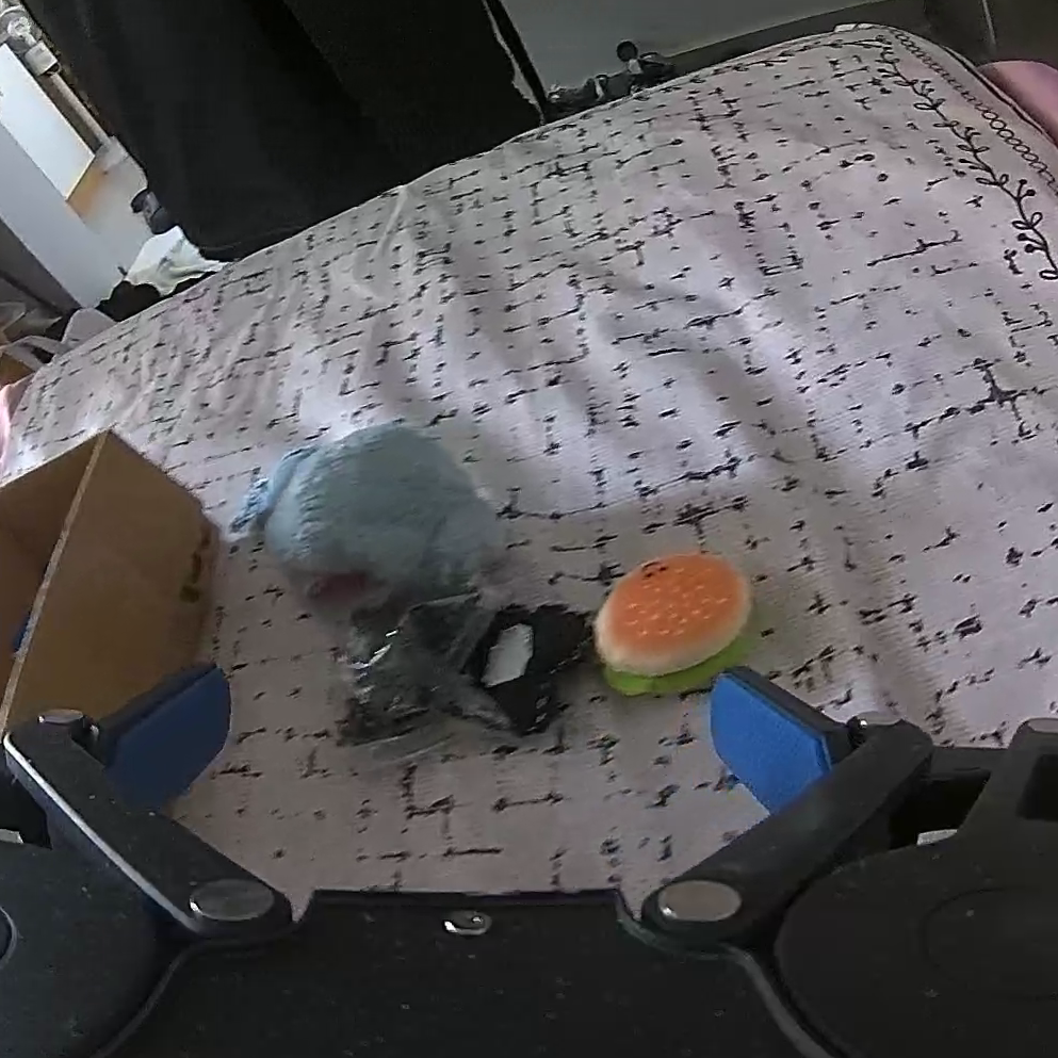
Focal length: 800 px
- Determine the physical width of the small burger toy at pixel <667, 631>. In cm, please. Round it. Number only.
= 6
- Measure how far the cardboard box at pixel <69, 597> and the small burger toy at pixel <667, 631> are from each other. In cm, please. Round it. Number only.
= 26
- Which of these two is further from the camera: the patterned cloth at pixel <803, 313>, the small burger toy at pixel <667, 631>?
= patterned cloth
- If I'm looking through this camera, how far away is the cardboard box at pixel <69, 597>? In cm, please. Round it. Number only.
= 33
